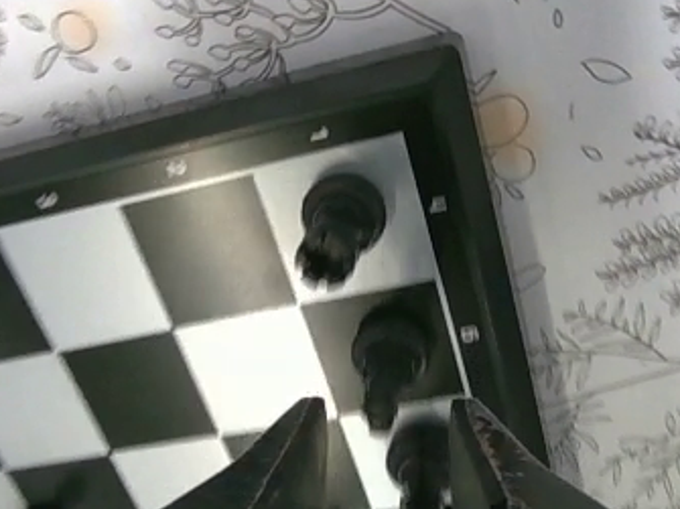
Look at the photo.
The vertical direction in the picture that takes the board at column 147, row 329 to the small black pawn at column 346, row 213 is up.
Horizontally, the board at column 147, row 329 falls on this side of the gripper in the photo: left
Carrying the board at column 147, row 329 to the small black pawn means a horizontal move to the right in the frame.
